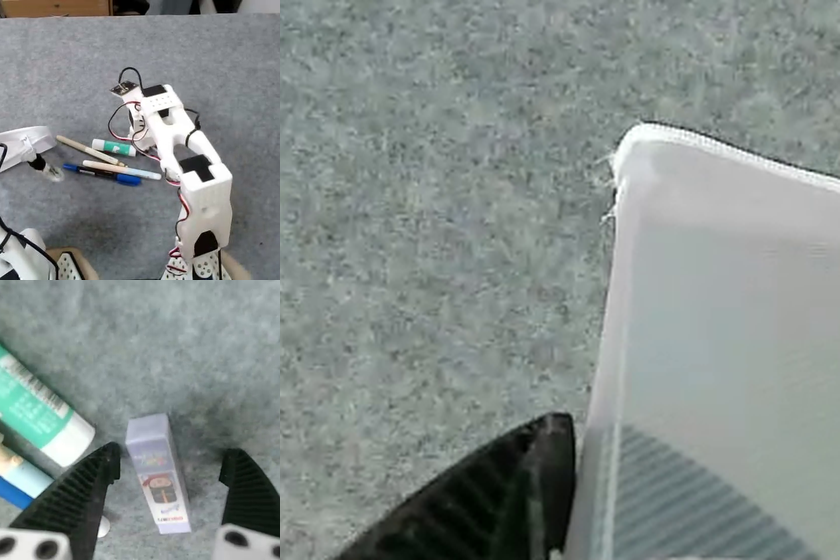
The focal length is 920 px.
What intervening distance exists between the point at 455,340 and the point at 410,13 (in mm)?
91

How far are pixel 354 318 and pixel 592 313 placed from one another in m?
0.07

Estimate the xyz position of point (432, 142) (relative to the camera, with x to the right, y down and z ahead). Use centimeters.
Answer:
(-3.5, -3.8, 25.9)

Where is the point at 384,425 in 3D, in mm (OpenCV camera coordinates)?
(-50, 42, 268)

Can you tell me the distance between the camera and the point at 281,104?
260 millimetres

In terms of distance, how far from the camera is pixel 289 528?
10.70 inches

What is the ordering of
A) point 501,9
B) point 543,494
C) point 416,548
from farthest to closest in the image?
point 501,9, point 543,494, point 416,548

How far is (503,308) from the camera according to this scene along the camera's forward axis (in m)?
0.26

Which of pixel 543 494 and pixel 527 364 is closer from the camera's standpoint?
pixel 543 494

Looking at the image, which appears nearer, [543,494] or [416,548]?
[416,548]

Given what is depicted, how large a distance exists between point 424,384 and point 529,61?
3.76 inches

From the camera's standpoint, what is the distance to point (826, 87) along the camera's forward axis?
251 millimetres

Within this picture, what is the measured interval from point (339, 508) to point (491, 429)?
0.05m

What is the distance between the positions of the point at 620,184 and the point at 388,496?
0.367 ft

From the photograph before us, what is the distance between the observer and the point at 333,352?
266 millimetres

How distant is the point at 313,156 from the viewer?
10.26 inches

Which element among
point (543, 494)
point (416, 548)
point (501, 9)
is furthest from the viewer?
point (501, 9)

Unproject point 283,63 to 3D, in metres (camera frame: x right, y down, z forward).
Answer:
(-0.075, -0.059, 0.259)

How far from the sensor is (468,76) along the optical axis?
10.09 inches

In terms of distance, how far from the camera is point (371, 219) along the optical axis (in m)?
0.26

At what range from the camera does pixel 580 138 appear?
0.841ft

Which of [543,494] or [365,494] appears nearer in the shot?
[543,494]
